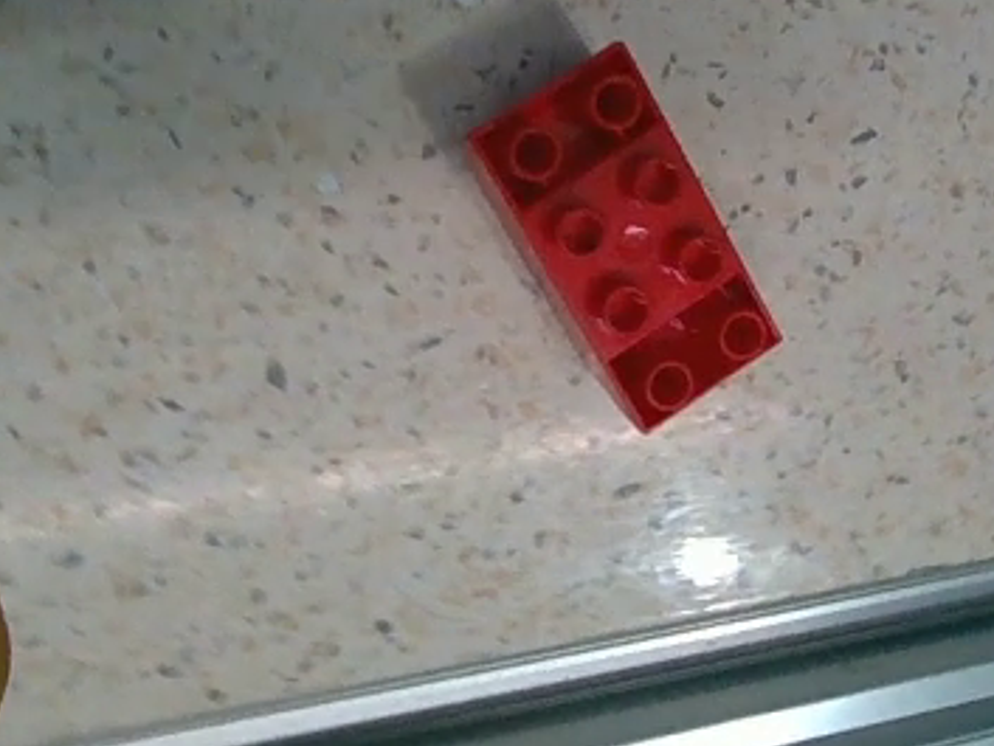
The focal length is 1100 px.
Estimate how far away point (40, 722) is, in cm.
19.4
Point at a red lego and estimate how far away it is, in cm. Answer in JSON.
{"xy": [595, 190], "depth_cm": 18.8}
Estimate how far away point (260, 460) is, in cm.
19.8
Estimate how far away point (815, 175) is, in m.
0.220
